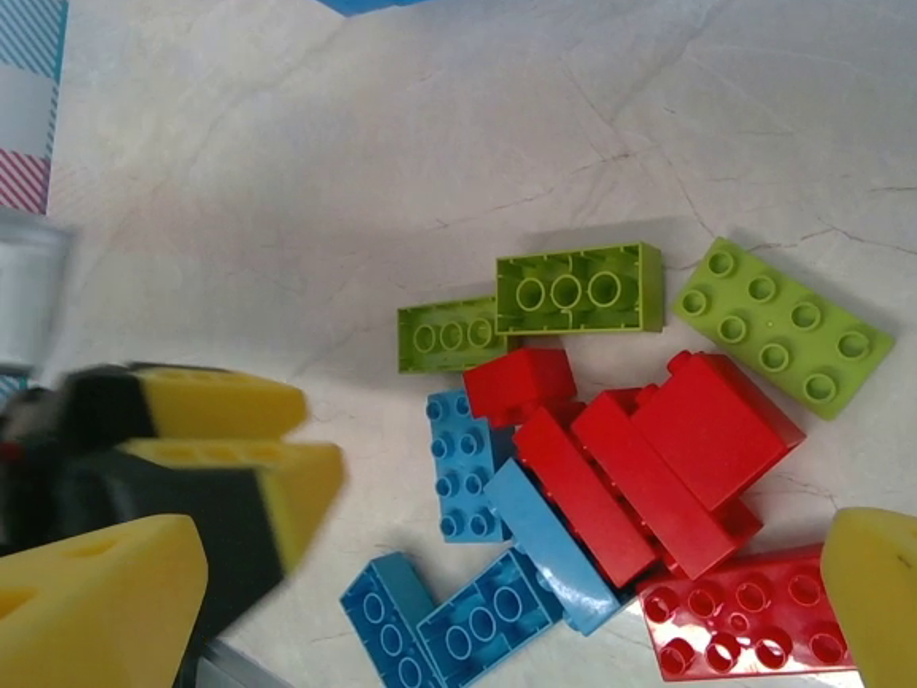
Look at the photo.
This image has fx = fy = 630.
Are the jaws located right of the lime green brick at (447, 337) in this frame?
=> yes
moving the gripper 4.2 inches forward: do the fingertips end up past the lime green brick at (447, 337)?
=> no
